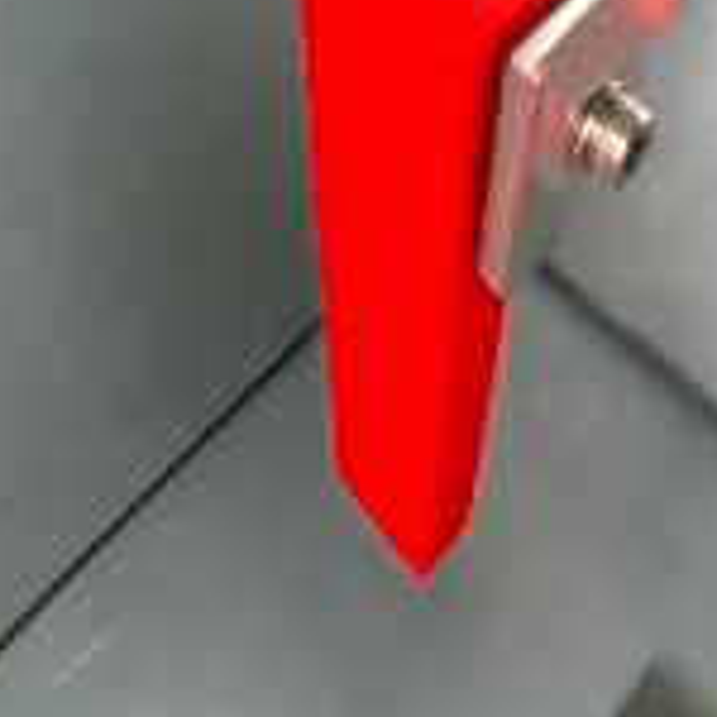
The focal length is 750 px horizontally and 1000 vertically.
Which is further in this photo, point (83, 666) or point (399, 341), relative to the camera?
point (83, 666)

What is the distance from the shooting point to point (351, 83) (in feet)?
0.490

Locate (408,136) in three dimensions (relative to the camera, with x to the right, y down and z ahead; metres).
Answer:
(0.010, -0.033, 0.144)

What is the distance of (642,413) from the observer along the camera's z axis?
388 mm

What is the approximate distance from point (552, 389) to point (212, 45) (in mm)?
218

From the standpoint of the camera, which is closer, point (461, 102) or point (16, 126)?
point (461, 102)

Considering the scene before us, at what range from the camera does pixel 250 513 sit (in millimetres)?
364

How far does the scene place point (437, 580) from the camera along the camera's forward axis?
13.75 inches

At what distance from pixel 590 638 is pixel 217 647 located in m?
0.166

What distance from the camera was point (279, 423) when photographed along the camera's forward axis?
1.266ft

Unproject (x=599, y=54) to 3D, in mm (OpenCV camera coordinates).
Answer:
(39, -37, 119)

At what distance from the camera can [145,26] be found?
1.147ft

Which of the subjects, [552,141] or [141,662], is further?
[141,662]

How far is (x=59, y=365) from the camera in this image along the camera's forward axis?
337 millimetres

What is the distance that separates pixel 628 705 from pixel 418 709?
0.283ft

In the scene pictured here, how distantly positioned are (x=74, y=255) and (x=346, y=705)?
191mm

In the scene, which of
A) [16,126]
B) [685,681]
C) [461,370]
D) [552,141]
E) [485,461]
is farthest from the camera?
[485,461]

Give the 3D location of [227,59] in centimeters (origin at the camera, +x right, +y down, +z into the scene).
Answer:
(-6.5, -11.2, 37.1)

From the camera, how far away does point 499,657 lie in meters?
0.333

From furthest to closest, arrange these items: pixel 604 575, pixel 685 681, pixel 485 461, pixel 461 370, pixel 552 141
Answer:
pixel 485 461 > pixel 604 575 > pixel 685 681 > pixel 461 370 > pixel 552 141

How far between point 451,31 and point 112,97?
0.260m

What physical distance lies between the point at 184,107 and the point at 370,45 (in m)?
0.242

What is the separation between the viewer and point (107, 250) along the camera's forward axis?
345 millimetres
